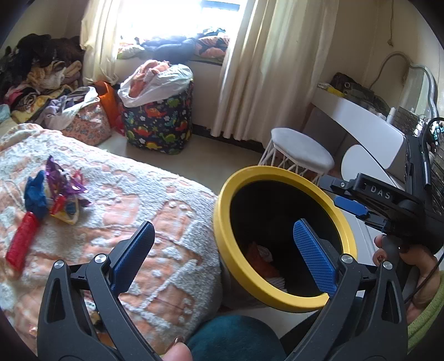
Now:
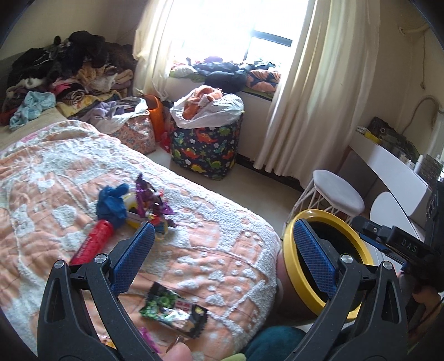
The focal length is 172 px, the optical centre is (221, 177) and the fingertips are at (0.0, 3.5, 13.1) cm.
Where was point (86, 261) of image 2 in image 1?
[14, 254]
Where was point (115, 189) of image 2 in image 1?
[35, 178]
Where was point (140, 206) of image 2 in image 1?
[51, 189]
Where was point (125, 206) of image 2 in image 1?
[44, 194]
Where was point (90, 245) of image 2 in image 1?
[17, 238]
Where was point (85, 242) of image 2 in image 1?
[13, 236]
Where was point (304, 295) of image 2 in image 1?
[238, 274]
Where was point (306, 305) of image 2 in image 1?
[242, 285]
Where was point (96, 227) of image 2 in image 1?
[22, 220]
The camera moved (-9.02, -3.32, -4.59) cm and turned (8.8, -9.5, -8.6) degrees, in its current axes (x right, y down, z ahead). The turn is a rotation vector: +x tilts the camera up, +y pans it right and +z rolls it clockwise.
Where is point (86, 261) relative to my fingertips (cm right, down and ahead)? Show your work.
Match in image 1: (14, 254)
Lens distortion: too large to triangulate
Estimated depth ~ 14.0 cm
Right of the camera ~ -16.5 cm
Down from the camera ~ 10.3 cm
Offset = (right, down, depth) - fingertips = (-16.5, 10.3, 14.0) - (0.0, 3.5, 13.1) = (-16.5, 6.8, 0.9) cm
Would the fingertips close on that exact spot? no
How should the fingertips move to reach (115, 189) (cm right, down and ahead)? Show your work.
Match in image 1: (35, 178)
Lens distortion: too large to triangulate
Estimated depth ~ 23.0 cm
Right of the camera ~ -16.6 cm
Down from the camera ~ 1.9 cm
Offset = (right, down, depth) - fingertips = (-16.6, 1.9, 23.0) - (0.0, 3.5, 13.1) = (-16.6, -1.6, 9.9) cm
Would the fingertips close on that exact spot? no
